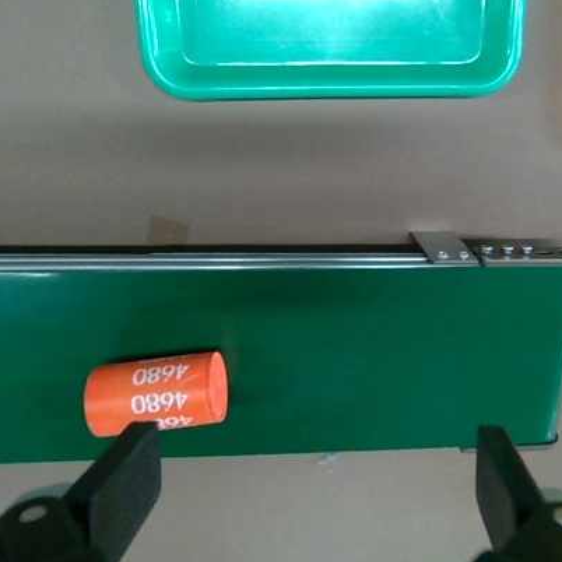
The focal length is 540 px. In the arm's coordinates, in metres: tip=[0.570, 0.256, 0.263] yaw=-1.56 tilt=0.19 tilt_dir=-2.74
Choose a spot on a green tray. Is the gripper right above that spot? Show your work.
Green tray: at (266, 2)
Spot straight below the gripper: (314, 220)
Error right in the image: about -0.027 m
Error up in the image: about 0.155 m
Image right, in the arm's axes = (cos(yaw), sin(yaw)) = (cos(-1.56), sin(-1.56)) = (0.011, -1.000)
Image up, in the arm's axes = (-sin(yaw), cos(yaw)) = (1.000, 0.011)
Move = error right * image right + error up * image up = -0.027 * (0.011, -1.000) + 0.155 * (1.000, 0.011) = (0.155, 0.029) m
New position = tip + move = (0.570, 0.256) + (0.155, 0.029) = (0.725, 0.285) m
Distance to move = sqrt(0.155^2 + 0.029^2) = 0.158 m
Lined up (within 0.02 m)? 0.158 >= 0.02, so no
